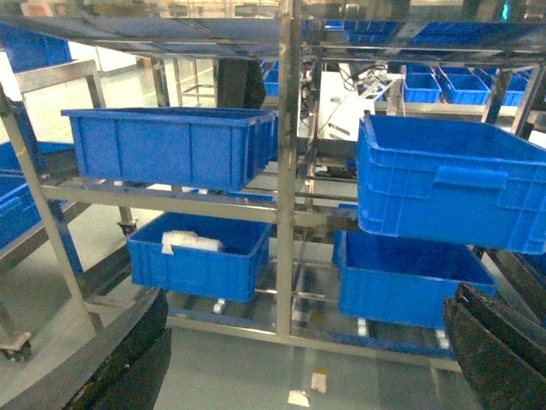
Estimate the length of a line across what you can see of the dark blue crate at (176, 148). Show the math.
Real span ≈ 52.1 cm
Endpoints: (75, 146), (270, 150)
Span in pixels = √((270 - 75)² + (150 - 146)²) = 195 px
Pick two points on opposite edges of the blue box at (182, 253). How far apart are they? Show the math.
Real span ≈ 44.8 cm
Endpoints: (128, 247), (264, 263)
Span in pixels = √((264 - 128)² + (263 - 247)²) = 137 px
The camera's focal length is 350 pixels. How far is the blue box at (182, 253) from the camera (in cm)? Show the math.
Depth = focal length · real span / span in pixels = 350 · 44.8 / 137 = 114.5 cm
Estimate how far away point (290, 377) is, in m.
1.163
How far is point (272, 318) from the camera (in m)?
1.138
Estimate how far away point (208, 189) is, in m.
0.872
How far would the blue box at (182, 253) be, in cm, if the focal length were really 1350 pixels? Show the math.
Depth = focal length · real span / span in pixels = 1350 · 44.8 / 137 = 441.5 cm
